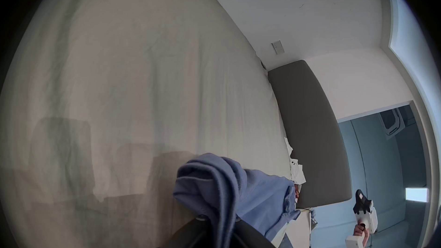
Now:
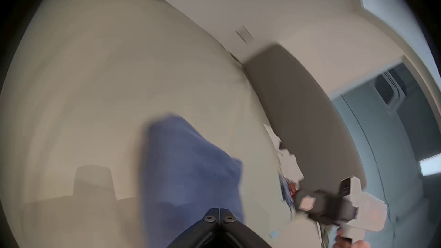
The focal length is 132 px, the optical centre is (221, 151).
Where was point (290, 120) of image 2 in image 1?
[303, 135]
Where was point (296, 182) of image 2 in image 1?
[300, 184]
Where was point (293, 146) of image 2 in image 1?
[302, 157]
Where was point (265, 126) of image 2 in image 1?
[283, 136]
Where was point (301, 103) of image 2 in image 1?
[315, 122]
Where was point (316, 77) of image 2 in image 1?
[331, 100]
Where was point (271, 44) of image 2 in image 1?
[298, 59]
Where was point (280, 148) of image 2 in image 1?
[292, 157]
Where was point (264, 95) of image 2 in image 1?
[284, 106]
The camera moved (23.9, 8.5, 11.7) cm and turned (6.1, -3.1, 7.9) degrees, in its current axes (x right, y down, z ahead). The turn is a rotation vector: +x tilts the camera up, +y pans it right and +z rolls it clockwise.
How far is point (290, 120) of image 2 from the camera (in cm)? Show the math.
Same point in image 1: (303, 135)
Lens distortion: too large to triangulate
Depth by eye ≈ 83.6 cm
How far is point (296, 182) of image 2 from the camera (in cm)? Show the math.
Same point in image 1: (300, 184)
Lens distortion: too large to triangulate
Depth by eye ≈ 72.2 cm
